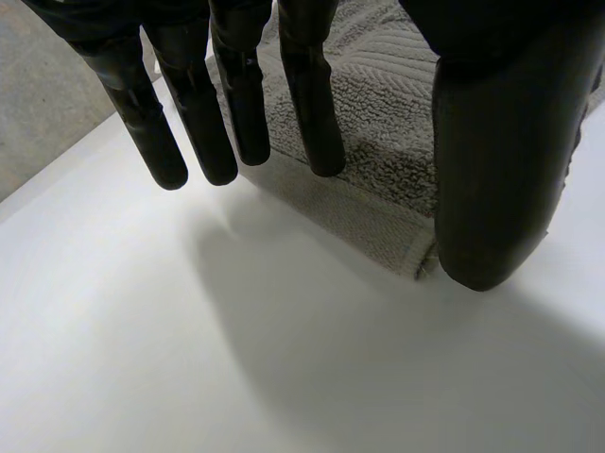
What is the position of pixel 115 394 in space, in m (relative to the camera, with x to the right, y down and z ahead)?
(-0.112, 0.099, 0.220)

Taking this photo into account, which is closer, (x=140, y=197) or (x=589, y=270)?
(x=589, y=270)

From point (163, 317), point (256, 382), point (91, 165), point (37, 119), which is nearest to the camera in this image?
point (256, 382)

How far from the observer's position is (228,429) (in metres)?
0.188

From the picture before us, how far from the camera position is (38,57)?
0.499 meters

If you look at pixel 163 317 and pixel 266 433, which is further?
pixel 163 317

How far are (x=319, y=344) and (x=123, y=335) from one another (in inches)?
5.32

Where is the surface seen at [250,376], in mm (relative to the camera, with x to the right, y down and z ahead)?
(-29, 80, 202)

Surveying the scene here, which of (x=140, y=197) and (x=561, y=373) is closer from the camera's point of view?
(x=561, y=373)

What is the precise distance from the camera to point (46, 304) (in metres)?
0.287

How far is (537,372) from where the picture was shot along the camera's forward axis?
166mm

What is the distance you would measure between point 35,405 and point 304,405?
179mm

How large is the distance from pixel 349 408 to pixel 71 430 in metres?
0.165

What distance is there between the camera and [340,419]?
176mm

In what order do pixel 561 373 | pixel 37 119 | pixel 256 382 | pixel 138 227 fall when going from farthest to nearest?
pixel 37 119 > pixel 138 227 > pixel 256 382 > pixel 561 373

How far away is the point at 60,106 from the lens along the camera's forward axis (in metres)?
0.533

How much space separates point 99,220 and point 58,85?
322mm

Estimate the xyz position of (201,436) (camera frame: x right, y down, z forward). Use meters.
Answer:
(-0.053, 0.107, 0.190)

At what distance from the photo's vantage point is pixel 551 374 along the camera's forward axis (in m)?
0.164

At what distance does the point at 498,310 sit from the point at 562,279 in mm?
36

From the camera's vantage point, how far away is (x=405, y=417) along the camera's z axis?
17.0 cm

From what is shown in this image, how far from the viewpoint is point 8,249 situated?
1.155 feet

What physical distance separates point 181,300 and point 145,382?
0.053 meters
